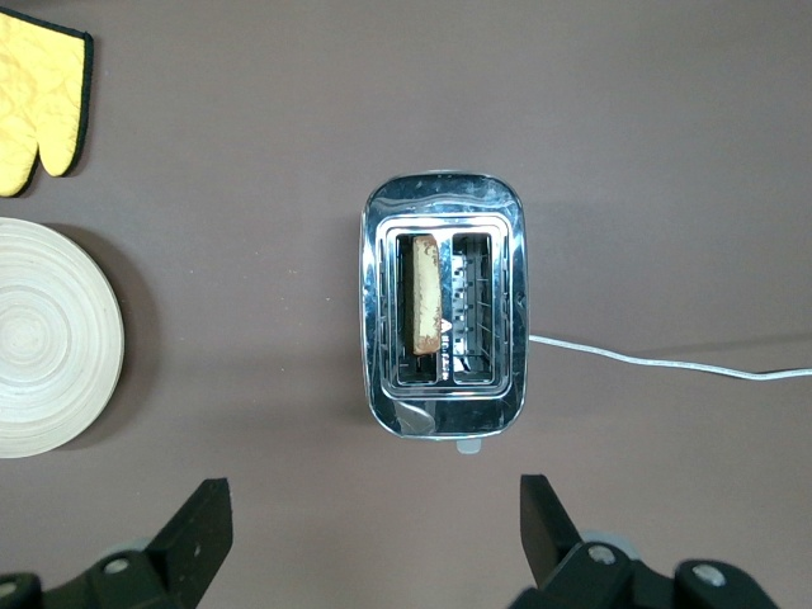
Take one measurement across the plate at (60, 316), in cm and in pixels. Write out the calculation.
Actual size ≈ 26.2 cm
Opposite edges: (62, 235), (62, 444)
Apparent size = 444 - 235 = 209 px
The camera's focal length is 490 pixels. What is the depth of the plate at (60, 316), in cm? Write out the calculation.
Distance from the camera = focal length · actual size / apparent size = 490 · 26.2 / 209 = 61.4 cm
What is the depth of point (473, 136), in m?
0.614
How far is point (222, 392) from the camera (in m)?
0.641
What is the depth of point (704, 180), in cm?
61.1
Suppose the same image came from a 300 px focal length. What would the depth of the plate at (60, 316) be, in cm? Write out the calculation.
Distance from the camera = focal length · actual size / apparent size = 300 · 26.2 / 209 = 37.6 cm
